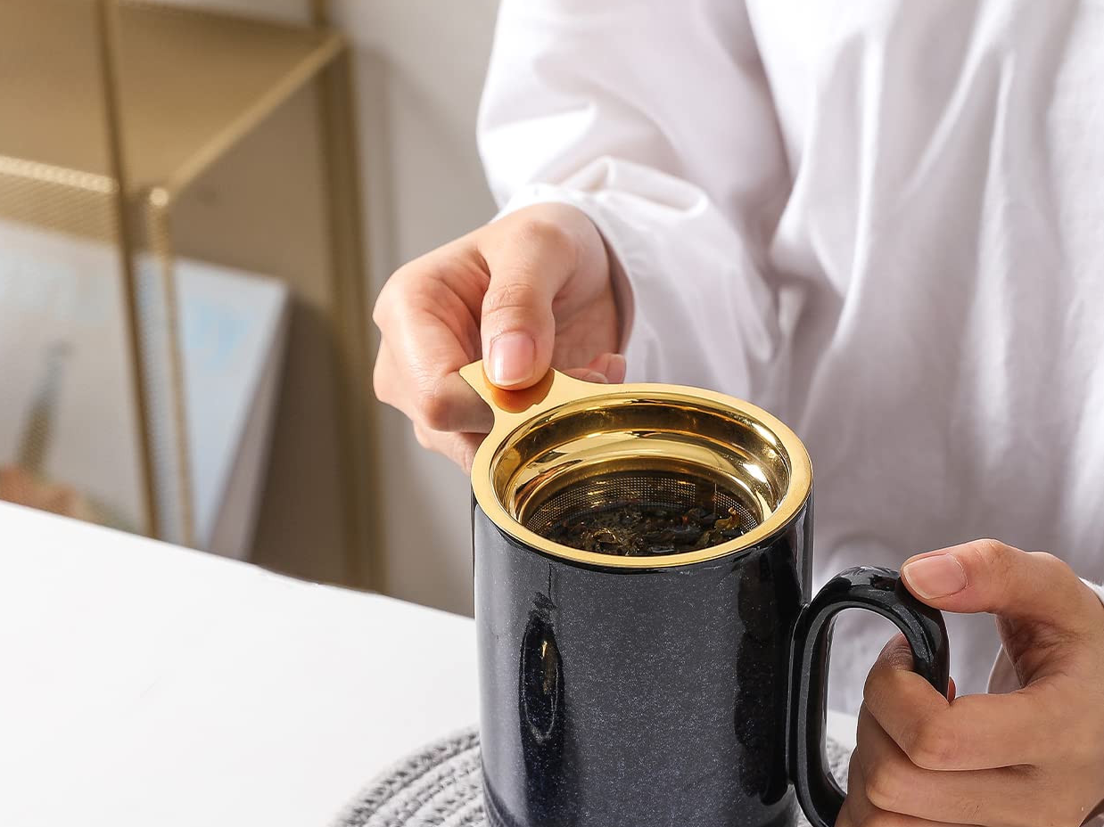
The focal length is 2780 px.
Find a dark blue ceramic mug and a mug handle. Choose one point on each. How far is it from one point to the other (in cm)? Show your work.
Dark blue ceramic mug: at (654, 659), depth ≈ 66.4 cm
Mug handle: at (816, 664), depth ≈ 68.5 cm
Offset across the image ≈ 4.2 cm
Depth offset = 68.5 - 66.4 = 2.1 cm
Straight-line distance = sqrt(offset across the image^2 + depth offset^2) = sqrt(4.2^2 + 2.1^2) = 4.7 cm
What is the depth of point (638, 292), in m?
0.953
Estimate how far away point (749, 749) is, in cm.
68.9
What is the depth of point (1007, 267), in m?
0.945
